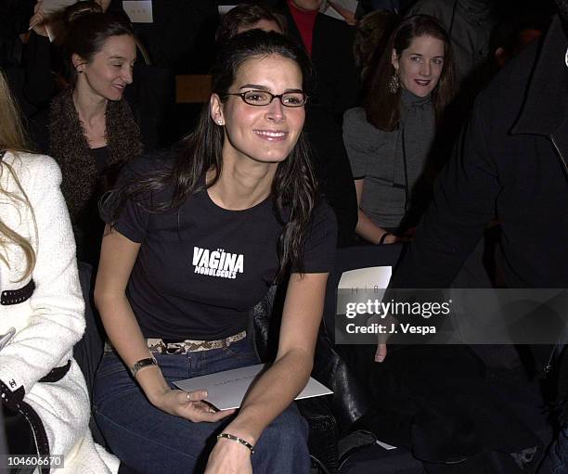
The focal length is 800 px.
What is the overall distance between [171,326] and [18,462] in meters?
0.66

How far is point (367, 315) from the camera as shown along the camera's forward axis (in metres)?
2.43

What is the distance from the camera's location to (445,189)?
1.98 metres

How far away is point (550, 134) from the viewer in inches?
65.4

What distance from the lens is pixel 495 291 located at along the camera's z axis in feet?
7.99

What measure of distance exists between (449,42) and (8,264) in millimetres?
2521

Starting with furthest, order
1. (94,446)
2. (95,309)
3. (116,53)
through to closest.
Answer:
(116,53)
(95,309)
(94,446)

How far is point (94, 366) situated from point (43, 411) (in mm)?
509

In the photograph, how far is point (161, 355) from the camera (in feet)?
6.97

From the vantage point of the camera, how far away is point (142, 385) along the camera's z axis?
76.7 inches

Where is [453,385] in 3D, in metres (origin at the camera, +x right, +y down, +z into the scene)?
(0.49, 0.43, 2.33)

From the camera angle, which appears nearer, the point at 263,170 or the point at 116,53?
the point at 263,170

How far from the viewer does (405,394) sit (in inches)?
91.4

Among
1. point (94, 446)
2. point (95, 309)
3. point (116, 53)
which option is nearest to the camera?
point (94, 446)

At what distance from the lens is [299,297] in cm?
205

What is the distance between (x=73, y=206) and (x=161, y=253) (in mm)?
1240

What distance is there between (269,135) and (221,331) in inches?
21.9

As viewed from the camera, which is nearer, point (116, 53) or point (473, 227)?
point (473, 227)

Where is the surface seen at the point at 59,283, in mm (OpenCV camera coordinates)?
(-499, 103, 1789)

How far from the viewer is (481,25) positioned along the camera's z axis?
4512mm

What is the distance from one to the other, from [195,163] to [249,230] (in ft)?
0.73

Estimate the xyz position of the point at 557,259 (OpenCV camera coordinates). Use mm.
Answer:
(606, 49, 1784)
